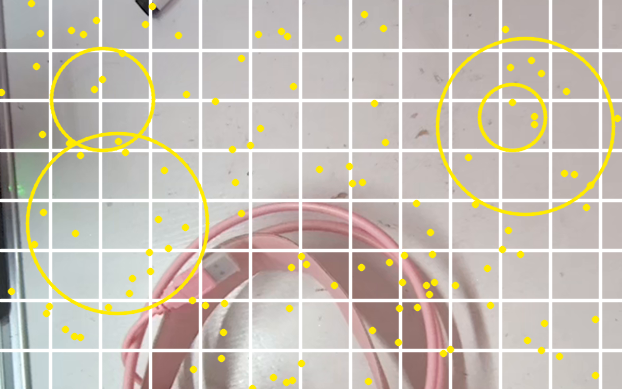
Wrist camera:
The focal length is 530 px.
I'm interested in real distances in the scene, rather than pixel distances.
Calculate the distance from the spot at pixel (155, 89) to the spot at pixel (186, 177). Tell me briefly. They're about 3 in apart.
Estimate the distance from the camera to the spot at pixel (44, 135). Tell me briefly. Somewhere near 17 in.
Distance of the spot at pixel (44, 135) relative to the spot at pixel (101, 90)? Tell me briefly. Straight line: 2 in.
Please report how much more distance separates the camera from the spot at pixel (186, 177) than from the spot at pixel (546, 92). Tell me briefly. The spot at pixel (186, 177) is 2 in farther back.
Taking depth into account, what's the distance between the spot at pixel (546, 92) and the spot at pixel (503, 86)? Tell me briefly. My estimate is 1 in.
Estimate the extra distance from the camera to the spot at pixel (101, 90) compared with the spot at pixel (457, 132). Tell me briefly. The spot at pixel (101, 90) is farther by 3 in.
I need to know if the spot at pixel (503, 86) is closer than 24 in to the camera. Yep
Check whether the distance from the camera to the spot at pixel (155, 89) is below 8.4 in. Nope
